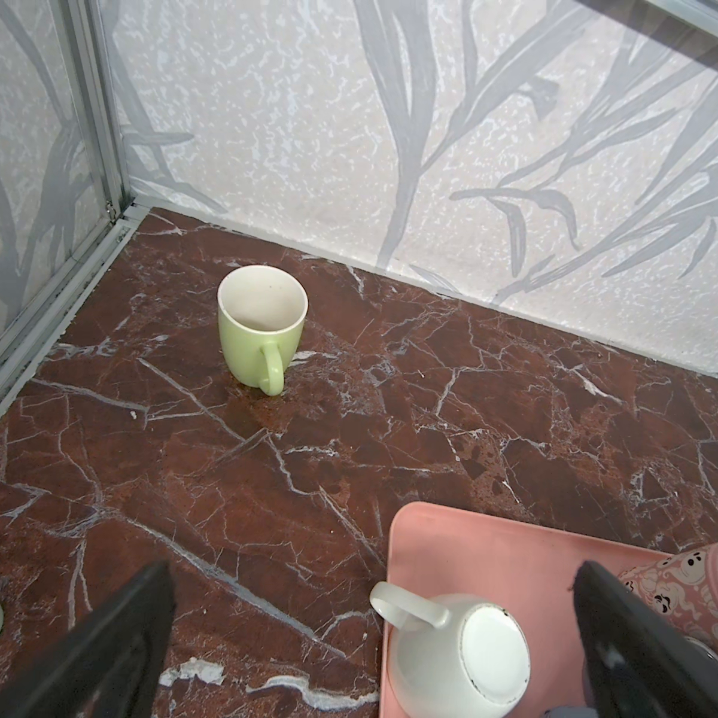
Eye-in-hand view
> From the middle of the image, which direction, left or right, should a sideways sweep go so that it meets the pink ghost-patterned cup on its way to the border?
right
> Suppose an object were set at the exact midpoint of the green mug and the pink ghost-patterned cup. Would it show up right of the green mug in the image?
yes
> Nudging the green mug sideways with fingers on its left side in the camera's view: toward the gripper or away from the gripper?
toward the gripper
